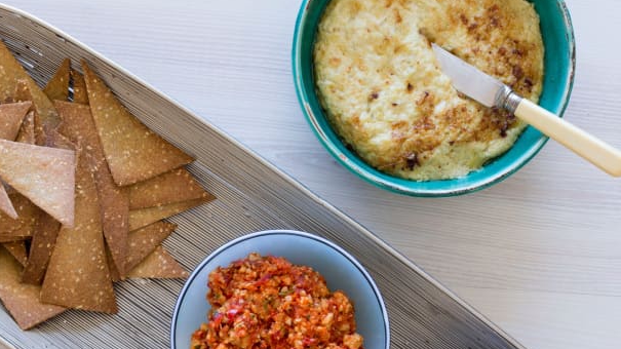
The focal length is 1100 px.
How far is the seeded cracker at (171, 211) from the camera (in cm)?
73.9
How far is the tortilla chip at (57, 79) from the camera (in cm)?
73.1
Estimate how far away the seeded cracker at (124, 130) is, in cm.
72.5
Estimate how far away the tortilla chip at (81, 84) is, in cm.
73.1
